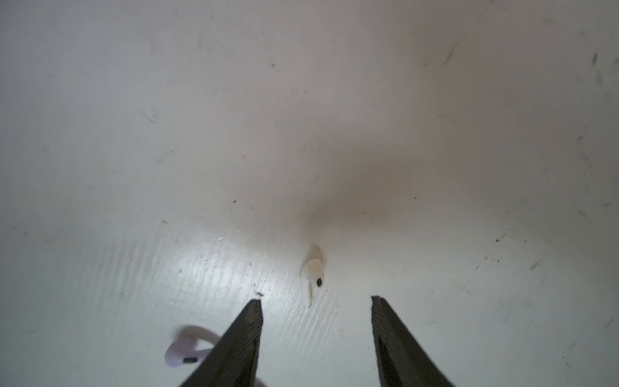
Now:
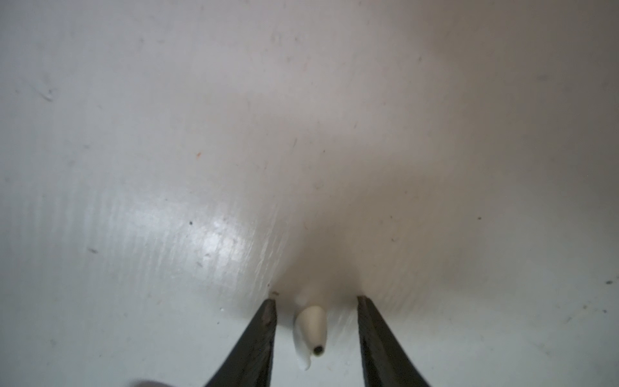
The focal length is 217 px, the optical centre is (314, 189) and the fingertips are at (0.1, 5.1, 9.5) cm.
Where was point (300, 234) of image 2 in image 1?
[305, 209]
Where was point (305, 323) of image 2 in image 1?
[310, 268]
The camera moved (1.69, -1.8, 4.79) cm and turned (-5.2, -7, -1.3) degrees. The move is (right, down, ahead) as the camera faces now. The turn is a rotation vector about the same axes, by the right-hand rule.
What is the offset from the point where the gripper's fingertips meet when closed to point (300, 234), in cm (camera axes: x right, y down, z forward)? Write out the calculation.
Match in image 1: (305, 209)
Lens distortion: small
With the camera's turn undone = (305, 209) rotated by (5.2, 7, 1.3) degrees = (331, 189)
Disparity in y = 189 - 234 = -45 px
Pixels from centre = 189 - 189 = 0 px
Depth = (focal length * move down - pixels from centre * move ahead) / disparity = (217 * (-1.8) - 0 * 4.79) / (-45) = (-390.6 - 0) / (-45) = -390.6 / (-45) = 8.7 cm
Right of the camera = (x - centre x) * depth / focal length = (300 - 314) * 8.7 / 217 = -0.6 cm
Down from the camera = (y - centre y) * depth / focal length = (234 - 189) * 8.7 / 217 = 1.8 cm
Offset = (right, down, depth) - fingertips = (-0.6, 1.8, 8.7) - (0.1, 5.1, 9.5) = (-0.7, -3.3, -0.8) cm
Between the fingers? no
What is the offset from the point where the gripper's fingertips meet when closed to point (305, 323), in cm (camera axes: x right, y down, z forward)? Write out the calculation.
Match in image 1: (310, 268)
Lens distortion: small
With the camera's turn undone = (310, 268) rotated by (5.2, 7, 1.3) degrees = (335, 247)
Disparity in y = 247 - 323 = -76 px
Pixels from centre = 247 - 189 = 58 px
Depth = (focal length * move down - pixels from centre * move ahead) / disparity = (217 * (-1.8) - 58 * 4.79) / (-76) = (-390.6 - 277.82) / (-76) = -668.42 / (-76) = 8.8 cm
Right of the camera: about -0.4 cm
Down from the camera: about 5.1 cm
Offset = (right, down, depth) - fingertips = (-0.4, 5.1, 8.8) - (0.1, 5.1, 9.5) = (-0.5, 0.0, -0.7) cm
Between the fingers? yes
